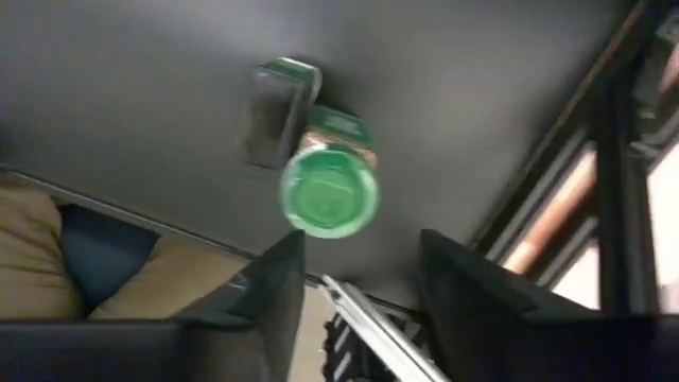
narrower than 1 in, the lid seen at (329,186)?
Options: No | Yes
No
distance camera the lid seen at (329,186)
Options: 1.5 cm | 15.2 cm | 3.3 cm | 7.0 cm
15.2 cm
